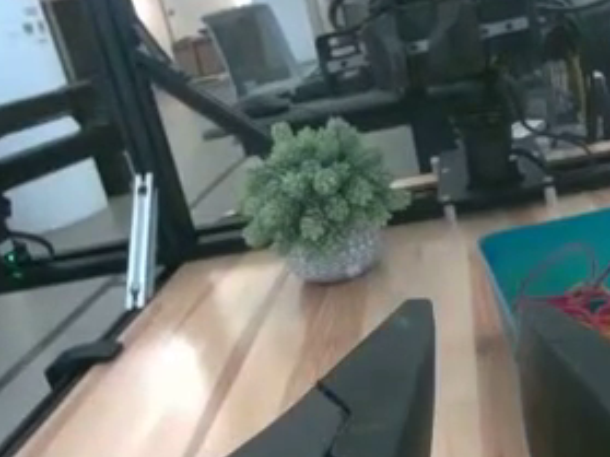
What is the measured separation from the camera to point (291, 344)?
0.569 m

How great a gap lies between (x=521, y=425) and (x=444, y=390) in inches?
2.52

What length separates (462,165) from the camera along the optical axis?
0.779 m

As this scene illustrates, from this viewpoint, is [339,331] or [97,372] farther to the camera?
[97,372]

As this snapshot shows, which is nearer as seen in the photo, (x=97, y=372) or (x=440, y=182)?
(x=97, y=372)

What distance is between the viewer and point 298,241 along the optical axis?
0.608 metres

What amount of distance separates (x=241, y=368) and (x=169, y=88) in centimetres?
35.3

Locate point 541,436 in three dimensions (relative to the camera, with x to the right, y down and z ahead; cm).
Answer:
(3.1, 2.7, 9.0)

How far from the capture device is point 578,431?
76mm

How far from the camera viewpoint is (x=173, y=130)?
0.858m

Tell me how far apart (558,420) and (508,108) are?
66.0 cm

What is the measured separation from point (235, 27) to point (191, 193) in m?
2.672

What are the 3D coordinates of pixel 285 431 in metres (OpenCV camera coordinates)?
(-0.002, 0.019, 0.067)

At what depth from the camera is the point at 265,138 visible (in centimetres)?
75.7

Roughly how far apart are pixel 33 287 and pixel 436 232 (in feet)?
1.560

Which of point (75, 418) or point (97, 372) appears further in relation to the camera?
point (97, 372)

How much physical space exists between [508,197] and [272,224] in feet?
0.887

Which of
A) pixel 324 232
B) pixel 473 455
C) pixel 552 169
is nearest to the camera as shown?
pixel 473 455

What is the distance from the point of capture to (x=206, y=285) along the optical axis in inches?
29.22

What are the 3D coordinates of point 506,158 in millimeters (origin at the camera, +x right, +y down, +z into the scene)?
(213, -73, 728)

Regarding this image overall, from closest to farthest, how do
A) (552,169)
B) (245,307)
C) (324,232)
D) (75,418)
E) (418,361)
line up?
(418,361) < (75,418) < (324,232) < (245,307) < (552,169)

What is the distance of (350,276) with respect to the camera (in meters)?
0.654

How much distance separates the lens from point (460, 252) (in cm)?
65.2
